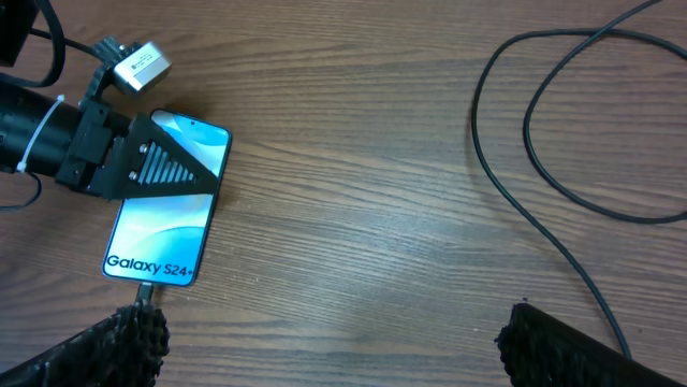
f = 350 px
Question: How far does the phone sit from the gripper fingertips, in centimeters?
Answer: 27.9 cm away.

